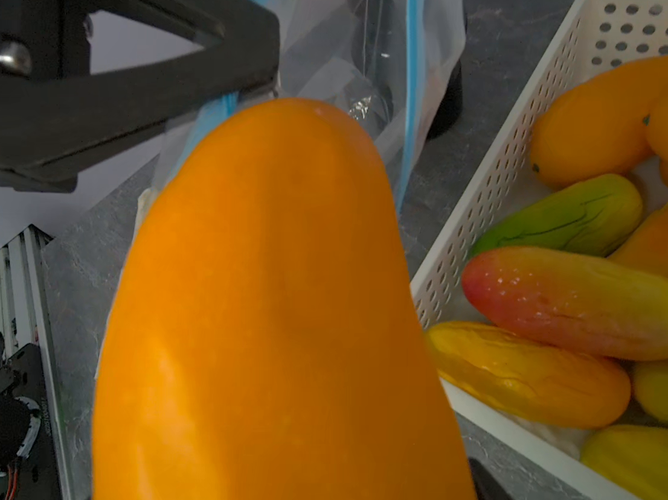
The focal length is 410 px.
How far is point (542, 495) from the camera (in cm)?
24.9
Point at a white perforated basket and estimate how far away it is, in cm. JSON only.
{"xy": [526, 123], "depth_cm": 31.5}
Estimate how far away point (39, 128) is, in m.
0.083
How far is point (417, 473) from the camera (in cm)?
6.2
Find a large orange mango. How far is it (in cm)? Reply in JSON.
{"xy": [278, 342], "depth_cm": 6.0}
